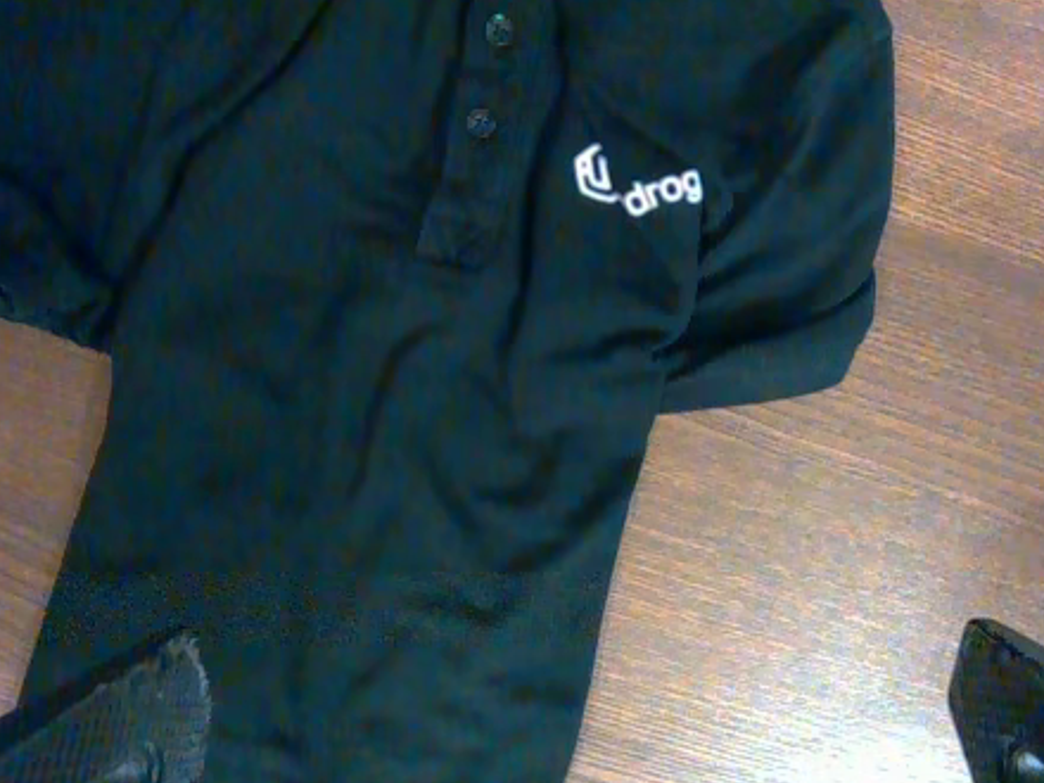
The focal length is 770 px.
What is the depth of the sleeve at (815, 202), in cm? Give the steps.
Actual size ≈ 6.9 cm
Edges: (716, 178), (887, 220)
Size in pixels = √((887 - 716)² + (220 - 178)²) = 176 px
Depth = focal length × actual size / size in pixels = 770 × 6.9 / 176 = 30.2 cm
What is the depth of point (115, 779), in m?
0.08
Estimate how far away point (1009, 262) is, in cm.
31.0
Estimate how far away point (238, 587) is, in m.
0.30
